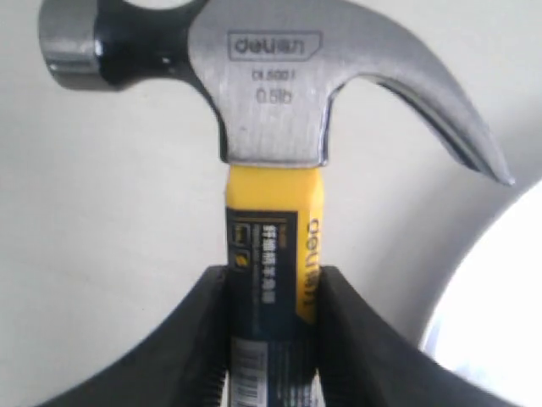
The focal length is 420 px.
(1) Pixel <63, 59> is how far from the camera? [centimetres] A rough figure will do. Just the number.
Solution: 8
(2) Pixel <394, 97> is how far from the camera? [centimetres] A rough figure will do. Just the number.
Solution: 18
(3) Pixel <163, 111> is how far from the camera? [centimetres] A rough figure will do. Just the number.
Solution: 17
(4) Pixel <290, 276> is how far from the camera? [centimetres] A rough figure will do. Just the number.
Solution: 9
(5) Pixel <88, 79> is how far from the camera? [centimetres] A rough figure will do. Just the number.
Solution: 8
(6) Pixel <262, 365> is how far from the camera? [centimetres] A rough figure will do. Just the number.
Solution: 10
